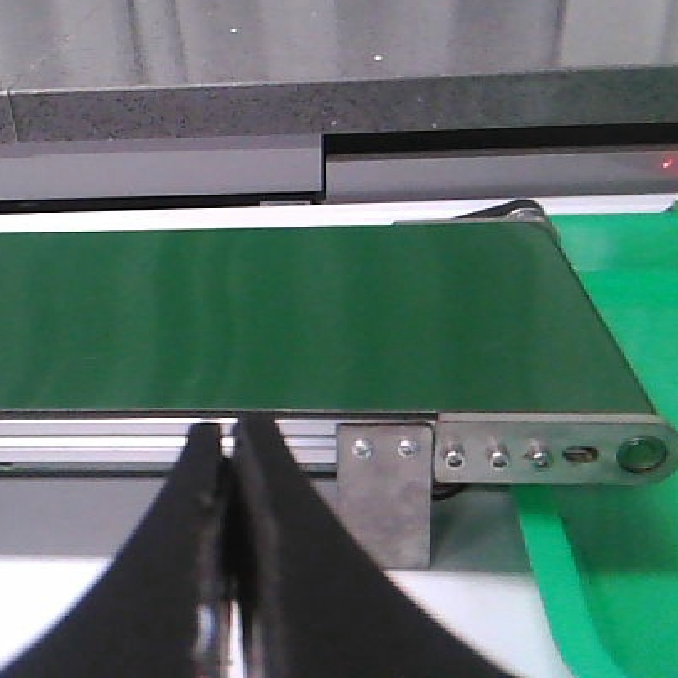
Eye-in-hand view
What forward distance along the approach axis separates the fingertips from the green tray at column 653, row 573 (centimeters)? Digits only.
14.9
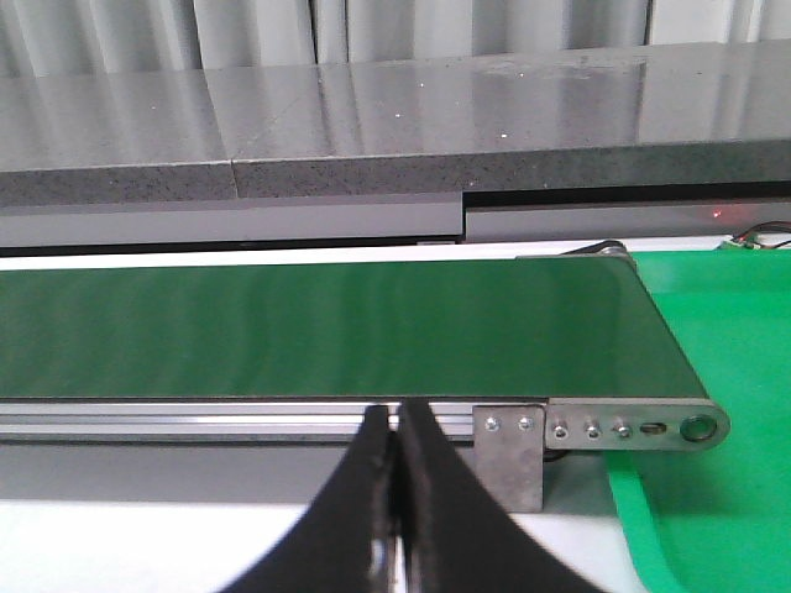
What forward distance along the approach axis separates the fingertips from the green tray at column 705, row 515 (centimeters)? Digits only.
14.8
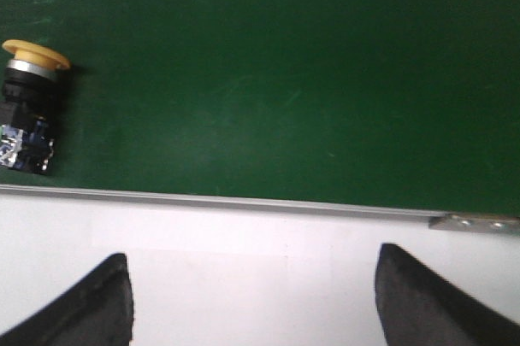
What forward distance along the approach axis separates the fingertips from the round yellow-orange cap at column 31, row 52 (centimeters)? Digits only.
17.1
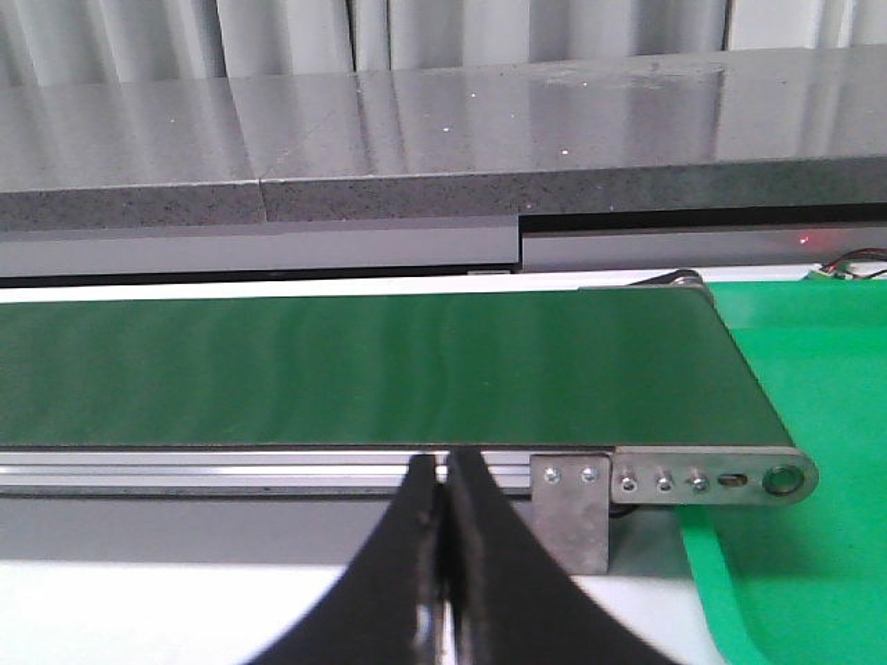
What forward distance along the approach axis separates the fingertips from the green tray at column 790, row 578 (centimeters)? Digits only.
14.8
